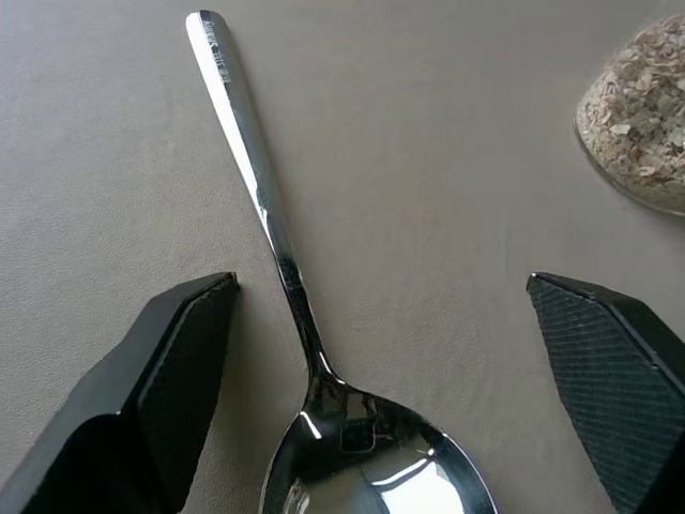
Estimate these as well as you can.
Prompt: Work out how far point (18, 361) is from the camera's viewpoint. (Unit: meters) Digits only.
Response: 0.089

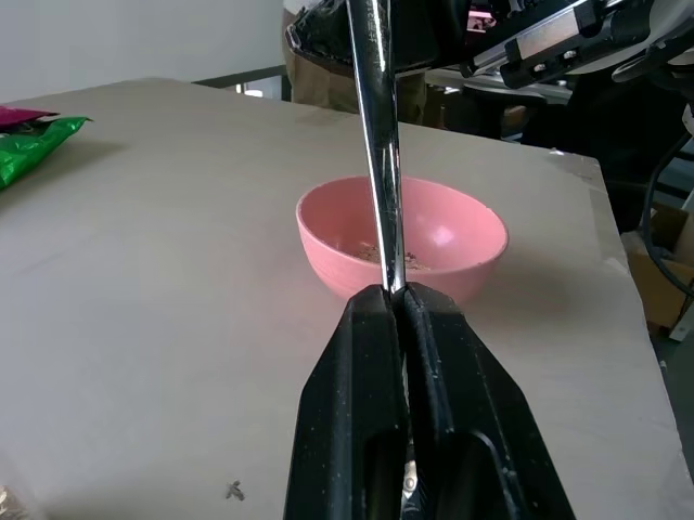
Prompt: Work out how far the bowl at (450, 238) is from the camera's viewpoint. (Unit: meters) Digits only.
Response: 0.296

